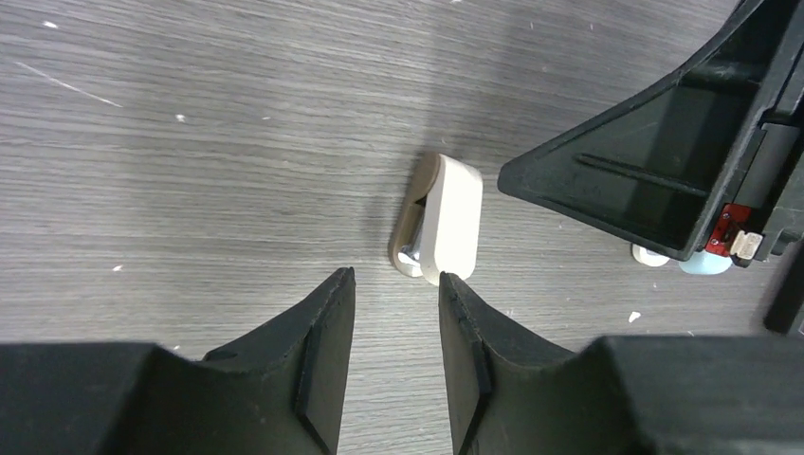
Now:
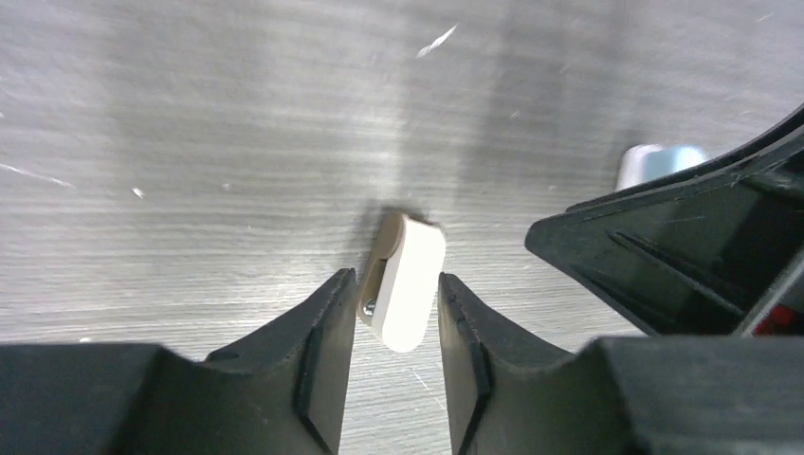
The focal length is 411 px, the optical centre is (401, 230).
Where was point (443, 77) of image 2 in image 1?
[474, 27]
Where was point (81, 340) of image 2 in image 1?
[114, 268]
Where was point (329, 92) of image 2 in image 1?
[366, 34]
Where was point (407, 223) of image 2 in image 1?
[443, 157]
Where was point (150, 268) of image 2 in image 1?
[187, 197]
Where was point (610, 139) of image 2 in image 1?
hidden
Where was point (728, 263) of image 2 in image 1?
moved
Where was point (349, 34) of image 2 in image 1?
out of view
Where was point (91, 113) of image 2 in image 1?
[143, 37]
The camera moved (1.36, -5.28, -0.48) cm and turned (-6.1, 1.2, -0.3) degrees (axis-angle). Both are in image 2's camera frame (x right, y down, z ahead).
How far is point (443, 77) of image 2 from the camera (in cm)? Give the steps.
In image 1: (474, 27)
Lens distortion: small
With the camera's turn undone = (474, 27) rotated by (6.1, -1.2, 0.3) degrees = (471, -29)
Shift in y = -29 - 77 = -106 px
Pixels from centre = -29 - 230 = -259 px
Depth = (focal length · move down - pixels from centre · move ahead) / shift = (411 · (-5.28) - (-259) · (-0.48)) / (-106) = (-2170.08 - 124.32) / (-106) = -2294.4 / (-106) = 21.6 cm
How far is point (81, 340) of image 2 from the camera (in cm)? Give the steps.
In image 1: (114, 268)
Lens distortion: small
With the camera's turn undone = (114, 268) rotated by (6.1, -1.2, 0.3) degrees = (102, 223)
Shift in y = 223 - 340 = -117 px
Pixels from centre = 223 - 230 = -7 px
Depth = (focal length · move down - pixels from centre · move ahead) / shift = (411 · (-5.28) - (-7) · (-0.48)) / (-117) = (-2170.08 - 3.36) / (-117) = -2173.44 / (-117) = 18.6 cm
